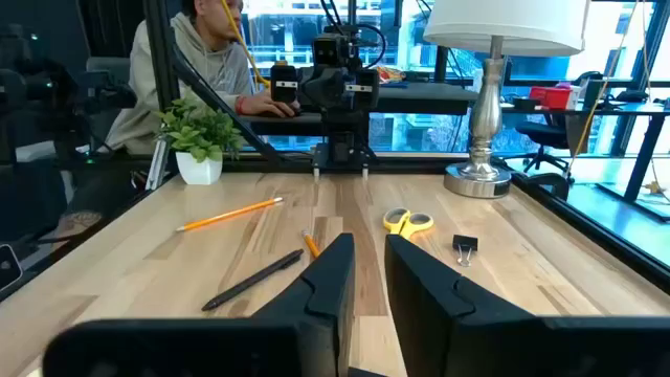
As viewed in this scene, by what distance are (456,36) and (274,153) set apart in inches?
16.91

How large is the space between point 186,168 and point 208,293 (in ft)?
1.170

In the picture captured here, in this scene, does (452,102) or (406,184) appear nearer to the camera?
(406,184)

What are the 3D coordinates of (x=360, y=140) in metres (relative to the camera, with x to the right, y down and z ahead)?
(0.042, -0.112, 0.769)

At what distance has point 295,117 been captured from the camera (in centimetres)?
105.2

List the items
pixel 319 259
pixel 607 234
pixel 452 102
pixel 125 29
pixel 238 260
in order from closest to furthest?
pixel 319 259 → pixel 238 260 → pixel 607 234 → pixel 452 102 → pixel 125 29

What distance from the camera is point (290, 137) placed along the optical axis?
1.078 meters

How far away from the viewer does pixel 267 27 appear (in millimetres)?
3329

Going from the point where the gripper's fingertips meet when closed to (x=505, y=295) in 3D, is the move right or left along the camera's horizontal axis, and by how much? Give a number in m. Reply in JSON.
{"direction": "right", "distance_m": 0.172}

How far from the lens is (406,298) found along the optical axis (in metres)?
0.084

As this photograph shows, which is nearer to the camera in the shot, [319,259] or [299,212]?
[319,259]

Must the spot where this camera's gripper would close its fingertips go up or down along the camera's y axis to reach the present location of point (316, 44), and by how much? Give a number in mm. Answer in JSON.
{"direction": "up", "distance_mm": 270}

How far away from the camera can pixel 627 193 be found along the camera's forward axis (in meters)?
2.951

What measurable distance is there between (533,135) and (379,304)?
3.452 m

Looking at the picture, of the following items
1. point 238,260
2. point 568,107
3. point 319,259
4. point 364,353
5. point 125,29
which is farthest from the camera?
point 568,107

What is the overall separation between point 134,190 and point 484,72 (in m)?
0.711

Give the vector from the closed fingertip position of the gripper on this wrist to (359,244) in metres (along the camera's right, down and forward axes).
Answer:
(0.014, 0.057, 0.368)

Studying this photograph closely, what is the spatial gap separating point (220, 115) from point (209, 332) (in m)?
0.702

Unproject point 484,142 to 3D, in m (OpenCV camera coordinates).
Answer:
(0.271, -0.091, 0.651)

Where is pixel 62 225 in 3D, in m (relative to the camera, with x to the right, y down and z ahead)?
(-0.429, 0.054, 0.518)

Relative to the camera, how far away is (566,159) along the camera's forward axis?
11.112ft

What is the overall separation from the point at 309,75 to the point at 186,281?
1.189 feet

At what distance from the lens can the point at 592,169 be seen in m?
3.589

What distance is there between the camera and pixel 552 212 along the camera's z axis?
0.591 metres

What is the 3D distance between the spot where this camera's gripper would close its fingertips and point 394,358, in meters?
0.231

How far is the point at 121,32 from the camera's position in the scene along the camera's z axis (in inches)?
84.59

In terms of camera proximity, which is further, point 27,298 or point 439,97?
point 439,97
